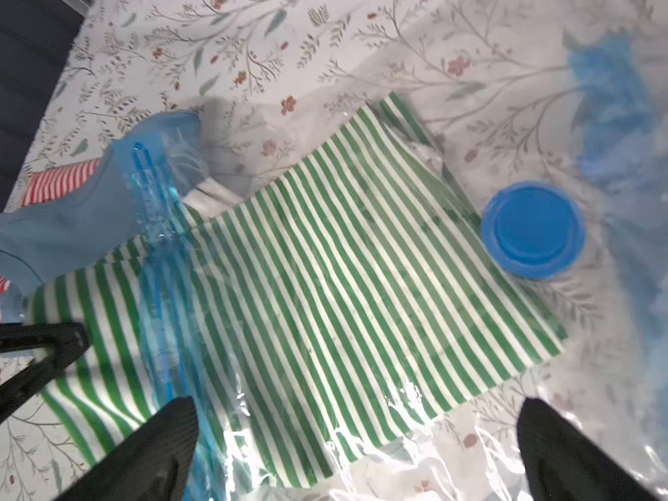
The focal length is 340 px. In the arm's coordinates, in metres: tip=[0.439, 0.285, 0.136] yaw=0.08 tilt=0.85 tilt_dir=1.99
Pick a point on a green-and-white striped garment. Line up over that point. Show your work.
Green-and-white striped garment: at (356, 310)
Going straight down, the gripper lands at: (433, 382)
Gap right in the image ~ -0.049 m
Gap up in the image ~ 0.041 m
Image right, in the arm's axes = (cos(yaw), sin(yaw)) = (cos(0.08), sin(0.08)) = (0.997, 0.080)
Image up, in the arm's axes = (-sin(yaw), cos(yaw)) = (-0.080, 0.997)
Move = gap right * image right + gap up * image up = -0.049 * (0.997, 0.080) + 0.041 * (-0.080, 0.997) = (-0.052, 0.037) m
Goal = tip + move = (0.439, 0.285) + (-0.052, 0.037) = (0.387, 0.322) m
Distance to move = sqrt((-0.052)**2 + 0.037**2) = 0.064 m
Lined up before moving (within 0.02 m)? 0.064 >= 0.02, so no
